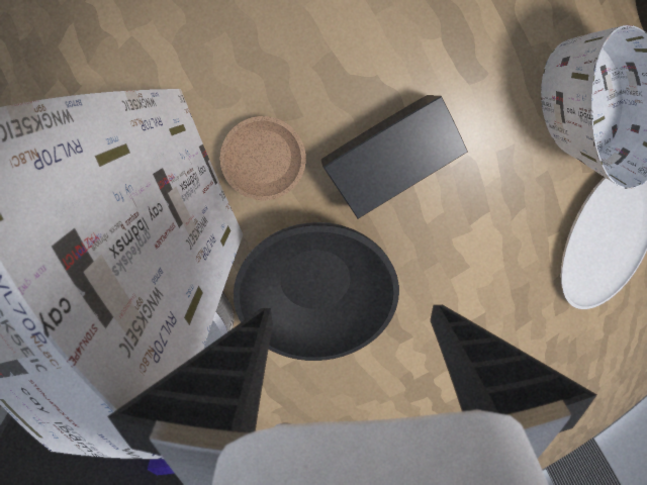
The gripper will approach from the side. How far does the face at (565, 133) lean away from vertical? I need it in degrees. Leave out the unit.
8
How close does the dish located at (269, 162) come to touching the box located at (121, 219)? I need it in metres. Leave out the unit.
0.008
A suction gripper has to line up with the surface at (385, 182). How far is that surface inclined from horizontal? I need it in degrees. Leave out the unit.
0
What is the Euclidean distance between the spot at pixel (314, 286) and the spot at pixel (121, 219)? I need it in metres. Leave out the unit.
0.174
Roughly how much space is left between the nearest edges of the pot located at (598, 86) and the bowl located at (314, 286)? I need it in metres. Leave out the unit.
0.164
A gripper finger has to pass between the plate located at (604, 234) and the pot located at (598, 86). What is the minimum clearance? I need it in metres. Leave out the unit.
0.020
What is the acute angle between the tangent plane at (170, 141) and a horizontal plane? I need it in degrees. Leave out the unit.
90
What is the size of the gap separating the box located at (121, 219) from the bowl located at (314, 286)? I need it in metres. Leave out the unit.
0.007
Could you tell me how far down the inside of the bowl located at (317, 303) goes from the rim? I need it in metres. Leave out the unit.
0.029
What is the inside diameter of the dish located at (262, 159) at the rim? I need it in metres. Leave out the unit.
0.050
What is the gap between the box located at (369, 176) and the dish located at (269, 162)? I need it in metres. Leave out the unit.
0.010
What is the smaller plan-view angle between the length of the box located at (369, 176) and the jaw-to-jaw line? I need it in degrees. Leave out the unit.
32
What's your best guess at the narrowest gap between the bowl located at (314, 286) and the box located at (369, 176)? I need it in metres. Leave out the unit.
0.007
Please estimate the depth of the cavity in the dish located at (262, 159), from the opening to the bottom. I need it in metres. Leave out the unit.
0.008
